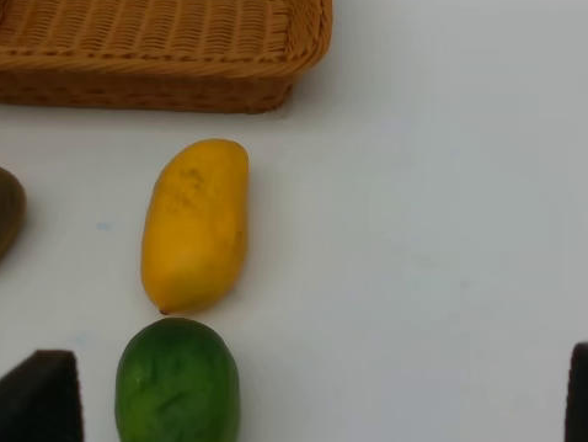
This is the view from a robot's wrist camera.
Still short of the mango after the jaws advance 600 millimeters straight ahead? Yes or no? no
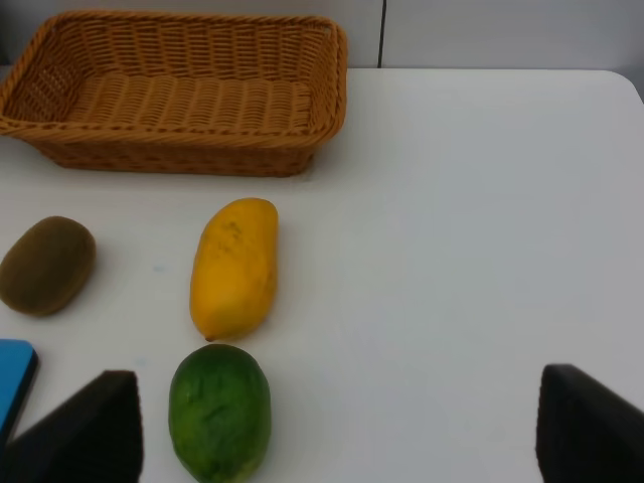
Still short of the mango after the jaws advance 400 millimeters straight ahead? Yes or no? no
